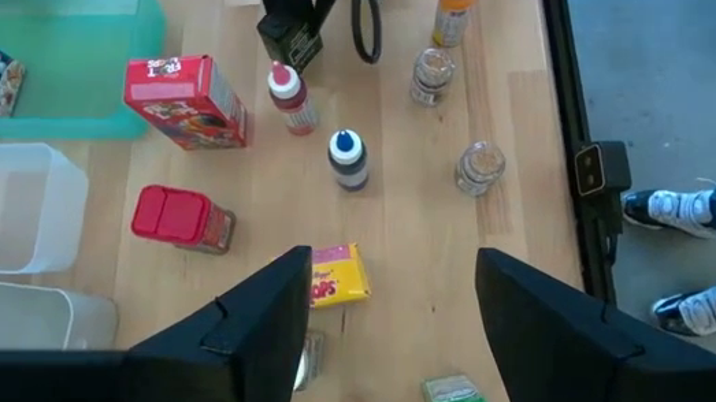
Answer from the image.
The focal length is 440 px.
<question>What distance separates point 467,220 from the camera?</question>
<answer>It's about 45.3 centimeters away.</answer>
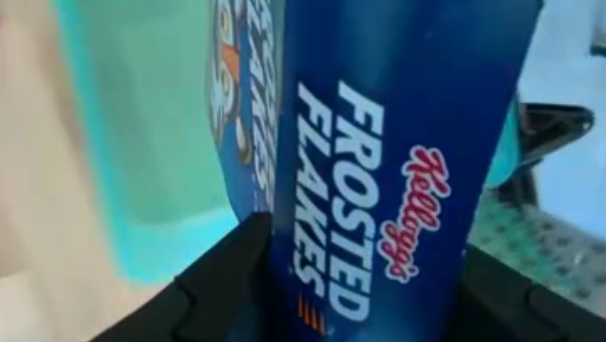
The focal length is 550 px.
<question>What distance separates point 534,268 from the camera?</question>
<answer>It's about 28.5 centimeters away.</answer>
